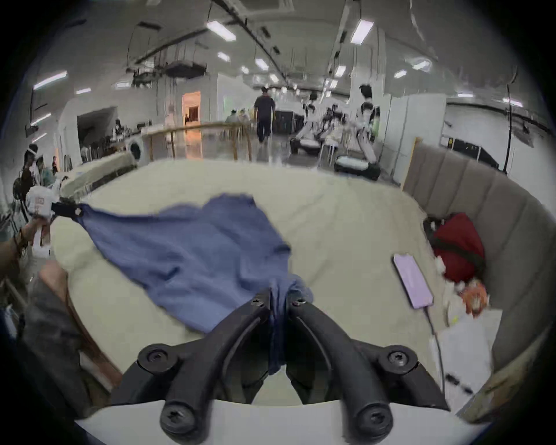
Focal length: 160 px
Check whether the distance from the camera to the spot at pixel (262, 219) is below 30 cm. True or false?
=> False
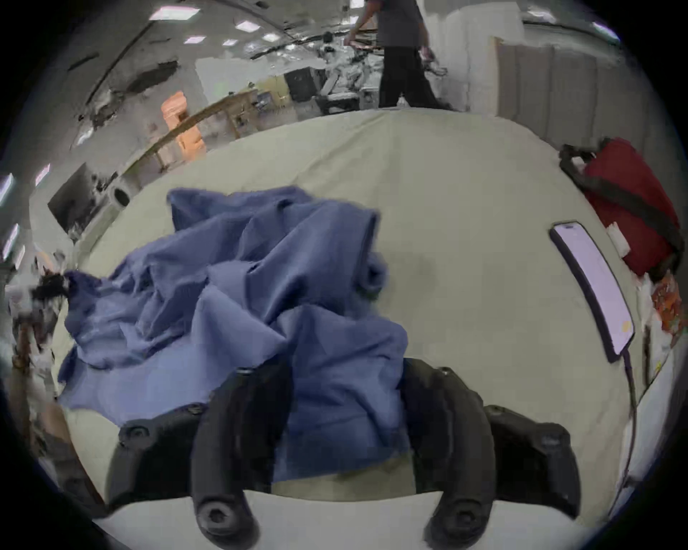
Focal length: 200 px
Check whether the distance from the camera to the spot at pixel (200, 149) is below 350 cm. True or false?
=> False
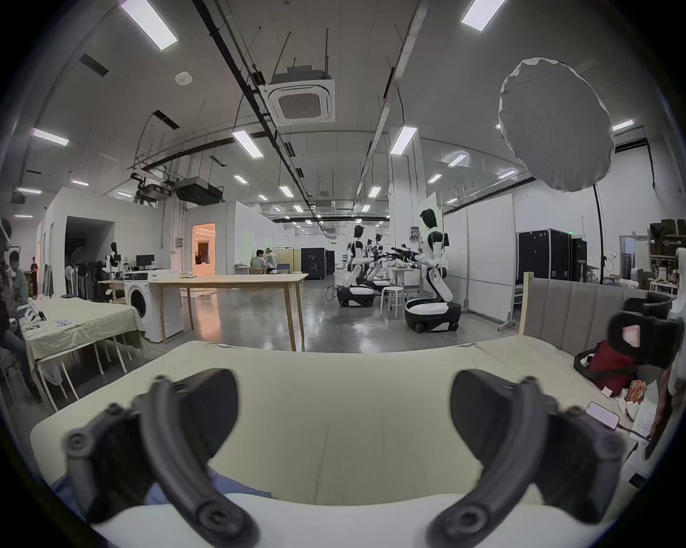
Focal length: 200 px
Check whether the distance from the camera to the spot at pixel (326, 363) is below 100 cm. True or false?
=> True
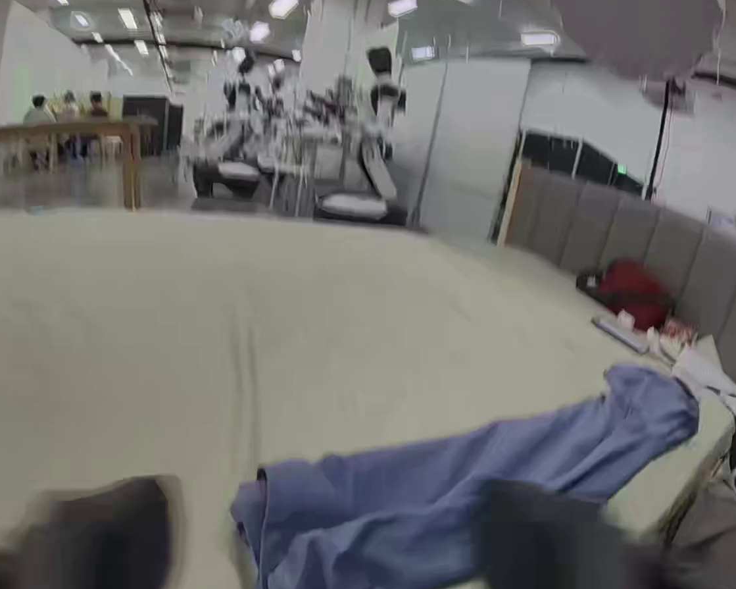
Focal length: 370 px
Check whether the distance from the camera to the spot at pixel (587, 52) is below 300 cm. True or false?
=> True
